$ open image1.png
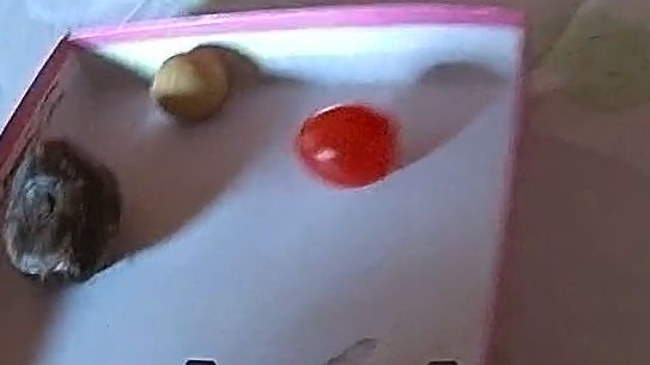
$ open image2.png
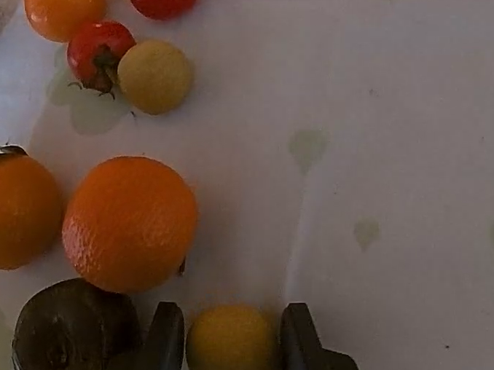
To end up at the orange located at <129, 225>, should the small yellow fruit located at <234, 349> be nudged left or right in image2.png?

left

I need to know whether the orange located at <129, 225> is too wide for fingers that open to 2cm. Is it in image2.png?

yes

